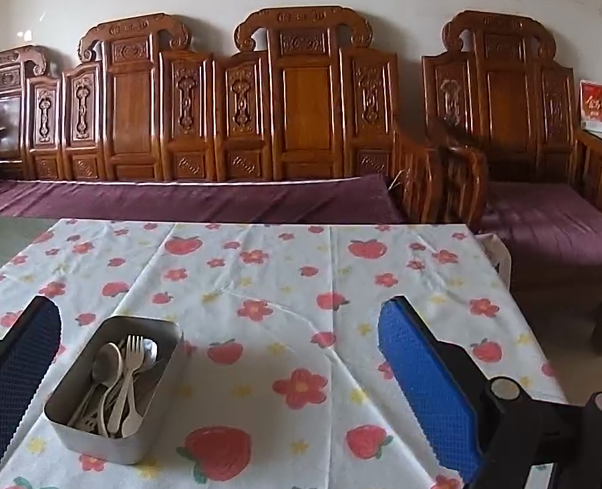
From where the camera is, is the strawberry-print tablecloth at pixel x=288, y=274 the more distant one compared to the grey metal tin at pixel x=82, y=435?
yes
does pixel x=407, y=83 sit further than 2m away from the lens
no
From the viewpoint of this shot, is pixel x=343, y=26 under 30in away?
no
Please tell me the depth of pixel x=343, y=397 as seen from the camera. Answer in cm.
approx. 49.7cm
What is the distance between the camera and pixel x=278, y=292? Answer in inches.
approx. 27.5in
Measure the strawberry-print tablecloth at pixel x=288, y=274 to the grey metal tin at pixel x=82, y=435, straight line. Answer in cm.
approx. 47.0cm
